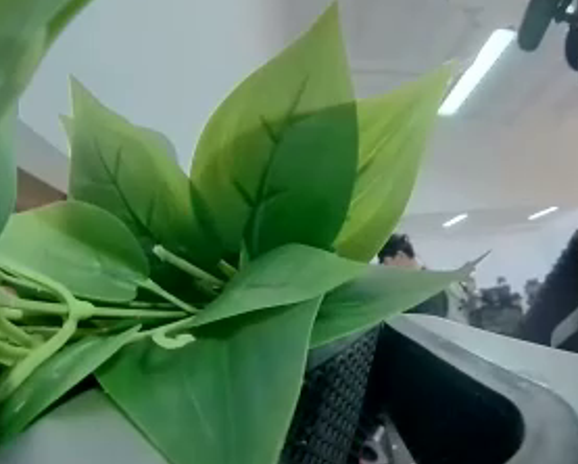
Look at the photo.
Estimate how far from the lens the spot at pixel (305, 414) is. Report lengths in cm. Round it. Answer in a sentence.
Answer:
The depth of the spot at pixel (305, 414) is 8 centimetres.
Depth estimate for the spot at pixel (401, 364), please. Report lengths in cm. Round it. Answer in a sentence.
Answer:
The camera sees the spot at pixel (401, 364) at a depth of 9 centimetres.
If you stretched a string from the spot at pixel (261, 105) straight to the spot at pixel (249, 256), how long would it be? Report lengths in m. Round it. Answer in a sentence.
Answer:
Measured in 3D, the distance from the spot at pixel (261, 105) to the spot at pixel (249, 256) is 0.05 metres.
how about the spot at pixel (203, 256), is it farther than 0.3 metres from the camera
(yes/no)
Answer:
no
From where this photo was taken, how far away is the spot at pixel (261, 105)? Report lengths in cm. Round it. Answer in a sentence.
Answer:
Along the camera's viewing axis, the spot at pixel (261, 105) is 10 centimetres out.
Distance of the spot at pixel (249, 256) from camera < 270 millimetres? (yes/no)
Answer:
yes
